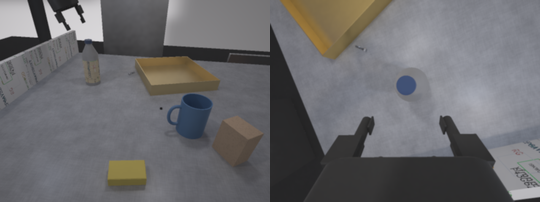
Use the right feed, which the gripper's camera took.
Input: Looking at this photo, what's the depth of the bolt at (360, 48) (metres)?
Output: ~0.39 metres
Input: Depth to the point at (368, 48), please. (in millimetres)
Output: ~392 millimetres
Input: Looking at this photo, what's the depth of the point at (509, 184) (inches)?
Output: ~10 inches
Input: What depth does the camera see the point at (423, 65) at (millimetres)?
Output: ~369 millimetres
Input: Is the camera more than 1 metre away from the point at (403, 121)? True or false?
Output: False
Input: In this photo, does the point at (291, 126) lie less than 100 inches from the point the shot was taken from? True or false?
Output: True
